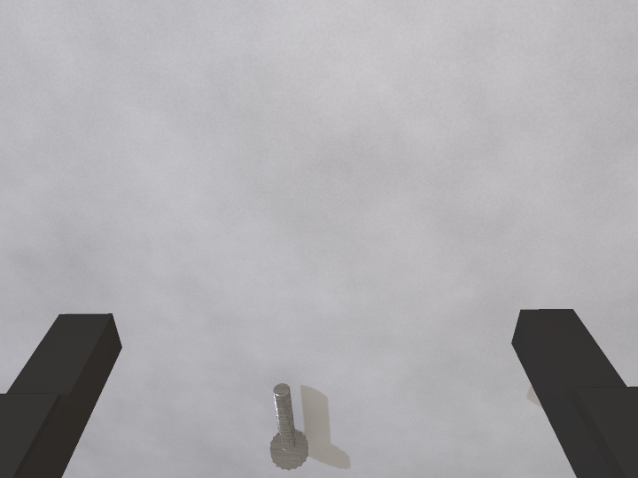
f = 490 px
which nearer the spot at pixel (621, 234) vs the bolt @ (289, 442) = The spot at pixel (621, 234).
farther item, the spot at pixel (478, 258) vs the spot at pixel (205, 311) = The spot at pixel (205, 311).
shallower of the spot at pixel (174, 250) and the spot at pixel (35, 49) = The spot at pixel (35, 49).
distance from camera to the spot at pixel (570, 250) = 0.19 m.
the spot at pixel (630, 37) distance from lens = 0.15 m.
